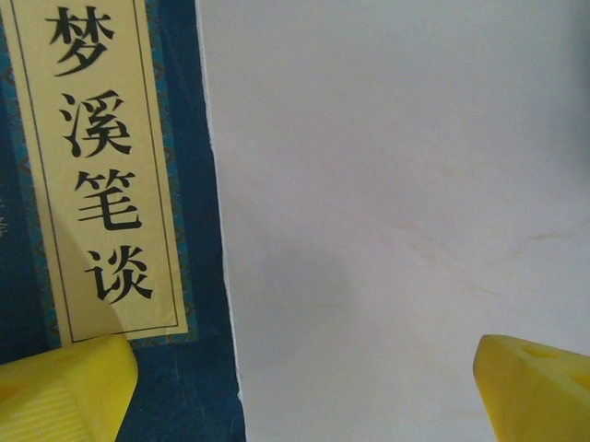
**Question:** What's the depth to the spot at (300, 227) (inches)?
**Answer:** 4.4

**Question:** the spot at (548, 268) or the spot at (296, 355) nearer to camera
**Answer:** spot at (296, 355)

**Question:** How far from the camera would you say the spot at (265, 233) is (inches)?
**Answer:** 4.3

